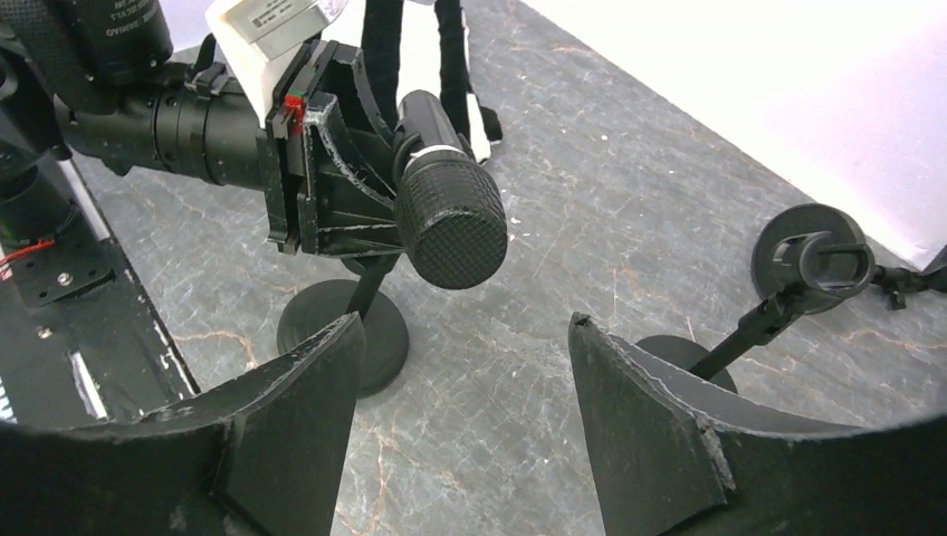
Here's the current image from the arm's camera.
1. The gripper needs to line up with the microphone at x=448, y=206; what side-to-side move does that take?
left: 0.7 centimetres
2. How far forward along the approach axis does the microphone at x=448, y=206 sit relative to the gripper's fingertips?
around 4.7 centimetres
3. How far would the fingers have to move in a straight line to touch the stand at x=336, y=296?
around 32.1 centimetres
